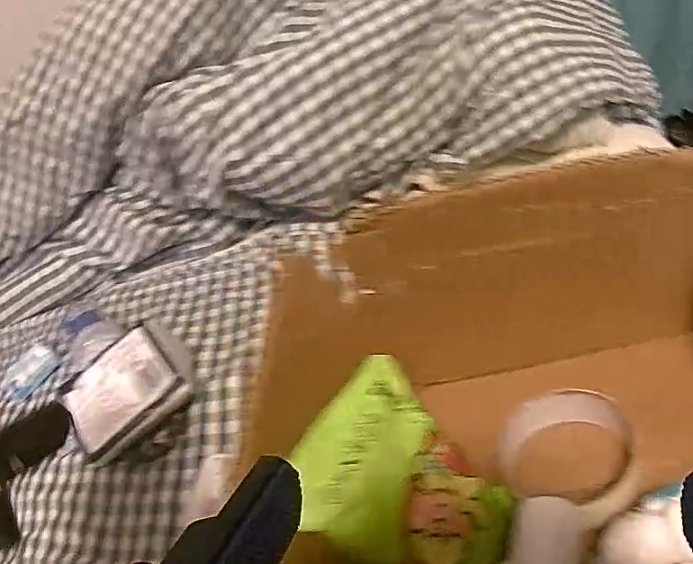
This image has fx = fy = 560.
the open cardboard box at (566, 269) / the green snack bag at (395, 477) distance	6.7 in.
straight-line distance the grey case at (130, 386) to the tape roll at (566, 441)	13.6 in.
far object the open cardboard box at (566, 269) vs the surface at (394, 157)	The surface at (394, 157).
range to the surface at (45, 505)	16.7 in.
distance camera to the tape roll at (566, 441)	12.4 in.
camera range to the green snack bag at (395, 477)	9.2 in.
the surface at (359, 432) compared to the grey case at (130, 386), nearer	The surface at (359, 432).
